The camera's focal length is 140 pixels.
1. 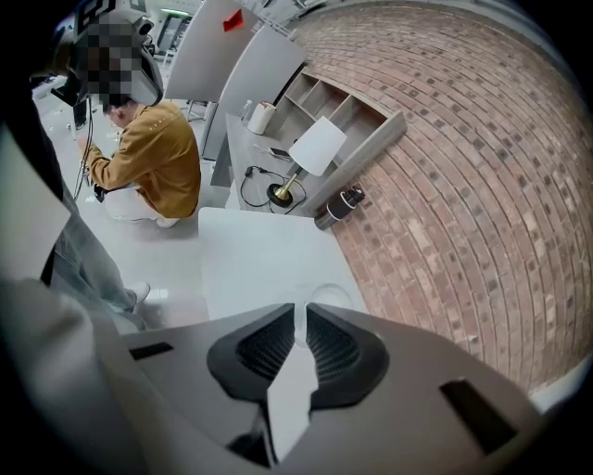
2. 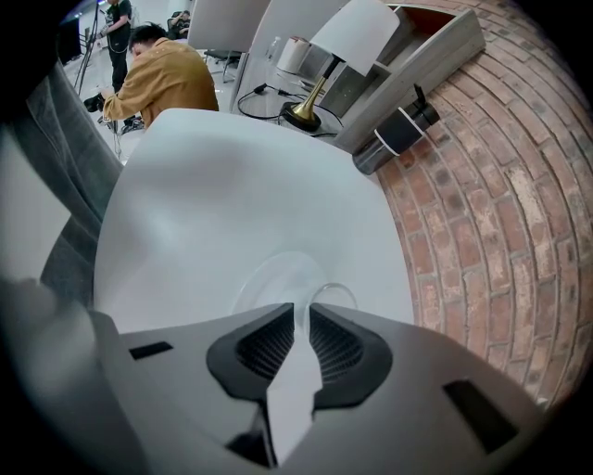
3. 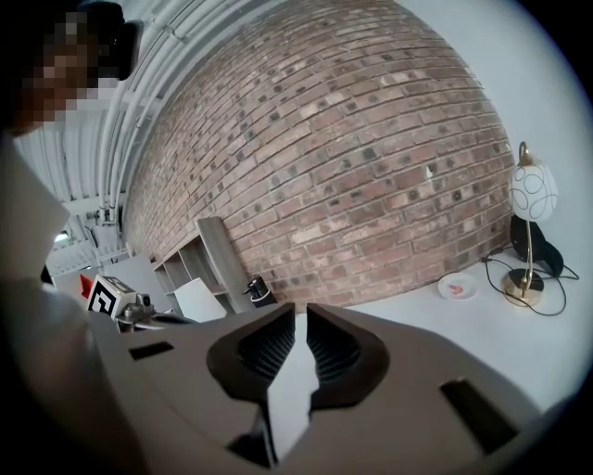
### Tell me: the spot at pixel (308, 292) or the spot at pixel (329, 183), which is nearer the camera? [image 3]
The spot at pixel (329, 183)

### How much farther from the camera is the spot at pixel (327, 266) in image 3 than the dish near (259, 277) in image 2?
14.5 inches

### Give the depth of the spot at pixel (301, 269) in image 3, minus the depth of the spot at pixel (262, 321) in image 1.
19.0 inches

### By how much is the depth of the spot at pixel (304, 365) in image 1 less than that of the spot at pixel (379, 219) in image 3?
5.1 inches

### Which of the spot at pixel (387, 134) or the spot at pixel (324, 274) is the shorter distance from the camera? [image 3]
The spot at pixel (387, 134)

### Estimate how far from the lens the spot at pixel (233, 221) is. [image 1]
About 16.0 inches

